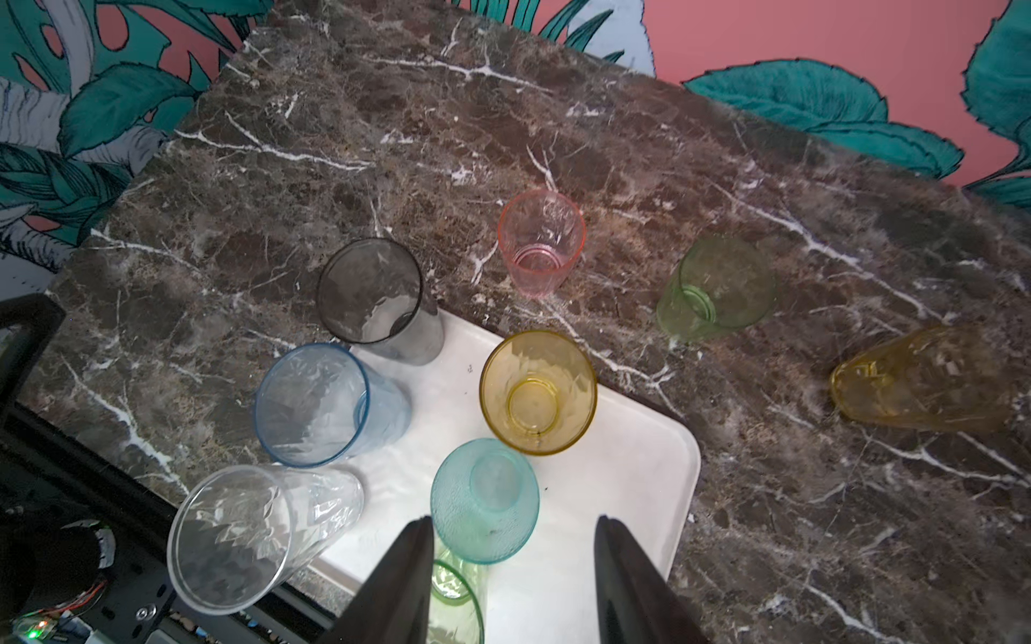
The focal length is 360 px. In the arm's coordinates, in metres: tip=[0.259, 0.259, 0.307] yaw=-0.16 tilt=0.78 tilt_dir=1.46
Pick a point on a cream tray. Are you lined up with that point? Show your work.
Cream tray: at (624, 463)
Going straight down, the gripper lands at: (520, 488)
Gap right in the image ≈ 0.106 m
Gap up in the image ≈ 0.014 m
Image right, in the arm's axes = (cos(yaw), sin(yaw)) = (cos(-0.16), sin(-0.16)) = (0.987, -0.159)
Image up, in the arm's axes = (-sin(yaw), cos(yaw)) = (0.159, 0.987)
Move = gap right · image right + gap up · image up = 0.106 · (0.987, -0.159) + 0.014 · (0.159, 0.987) = (0.107, -0.003) m
Goal = tip + move = (0.259, 0.259) + (0.107, -0.003) = (0.366, 0.256) m
Distance to move = √(0.107² + (-0.003)²) = 0.107 m
Lined up (within 0.02 m)? 0.107 ≥ 0.02, so no
